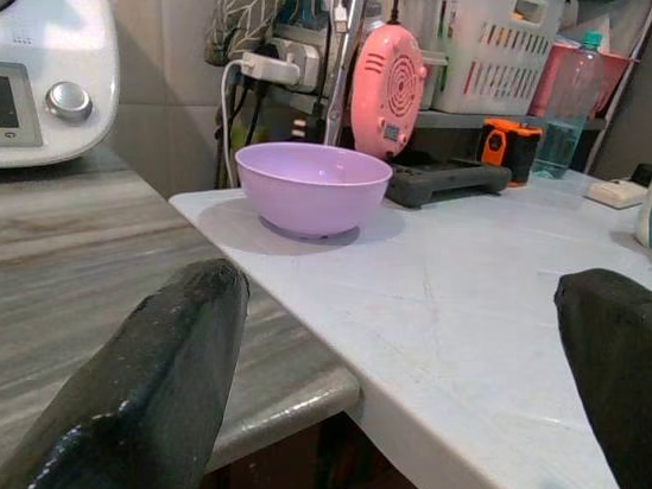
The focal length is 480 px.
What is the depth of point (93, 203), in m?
0.44
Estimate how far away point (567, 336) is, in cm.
9.8
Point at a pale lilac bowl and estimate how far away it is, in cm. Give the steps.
Position in the image: (315, 190)
Edges: (244, 189), (385, 189)
Apparent size = 385 - 244 = 141 px
Actual size ≈ 12.6 cm
Distance from the camera = focal length × actual size / apparent size = 480 × 12.6 / 141 = 42.9 cm
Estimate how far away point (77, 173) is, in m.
0.50
